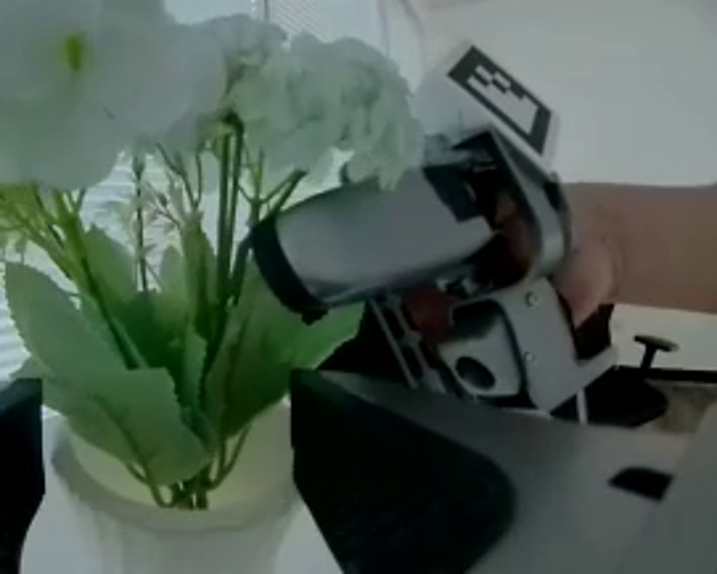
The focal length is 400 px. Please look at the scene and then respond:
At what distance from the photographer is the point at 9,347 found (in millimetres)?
377

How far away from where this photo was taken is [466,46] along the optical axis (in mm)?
179

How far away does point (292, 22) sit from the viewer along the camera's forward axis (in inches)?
36.32

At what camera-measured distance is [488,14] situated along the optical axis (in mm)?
2858

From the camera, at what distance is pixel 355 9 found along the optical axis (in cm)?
138.9

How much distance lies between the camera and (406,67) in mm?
2229

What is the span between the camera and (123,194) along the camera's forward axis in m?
0.503
